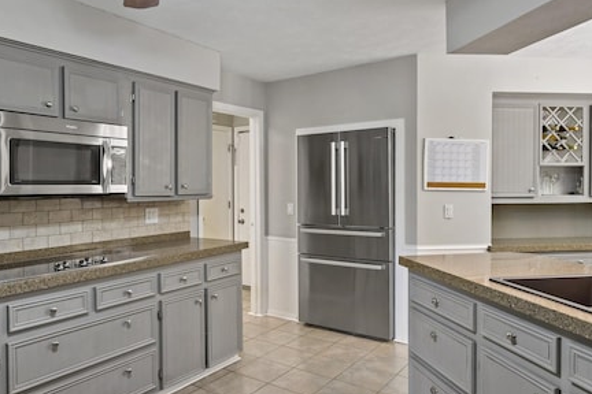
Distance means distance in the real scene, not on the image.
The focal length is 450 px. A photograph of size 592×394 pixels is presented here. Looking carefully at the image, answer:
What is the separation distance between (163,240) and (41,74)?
1577 mm

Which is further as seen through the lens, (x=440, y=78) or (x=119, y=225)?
(x=440, y=78)

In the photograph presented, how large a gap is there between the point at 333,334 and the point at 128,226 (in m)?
2.16

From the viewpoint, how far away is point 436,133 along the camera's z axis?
387 cm

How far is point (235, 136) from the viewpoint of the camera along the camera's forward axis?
19.0ft

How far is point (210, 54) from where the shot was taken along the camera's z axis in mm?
3564

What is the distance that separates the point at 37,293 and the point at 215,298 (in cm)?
133

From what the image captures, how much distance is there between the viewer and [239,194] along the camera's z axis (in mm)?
5842

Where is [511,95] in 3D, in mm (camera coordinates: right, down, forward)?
(1924, -921, 4186)

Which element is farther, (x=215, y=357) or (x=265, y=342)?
(x=265, y=342)

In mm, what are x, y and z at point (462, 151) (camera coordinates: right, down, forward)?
(1387, -389, 3889)

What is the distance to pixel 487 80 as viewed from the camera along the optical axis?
395 centimetres

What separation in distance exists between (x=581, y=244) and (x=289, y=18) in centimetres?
313

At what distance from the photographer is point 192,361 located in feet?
9.91

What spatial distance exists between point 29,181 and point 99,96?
716 millimetres

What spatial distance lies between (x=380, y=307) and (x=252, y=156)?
77.3 inches

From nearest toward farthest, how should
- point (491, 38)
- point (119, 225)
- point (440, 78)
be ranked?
point (491, 38) < point (119, 225) < point (440, 78)

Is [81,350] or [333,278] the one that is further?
[333,278]

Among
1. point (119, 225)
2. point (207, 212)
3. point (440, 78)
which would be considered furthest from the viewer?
point (207, 212)

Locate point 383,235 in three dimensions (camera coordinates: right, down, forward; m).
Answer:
(0.75, 0.34, 4.00)

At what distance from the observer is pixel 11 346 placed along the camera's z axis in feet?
6.55

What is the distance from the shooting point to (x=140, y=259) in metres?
2.61

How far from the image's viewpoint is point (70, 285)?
2.24 metres
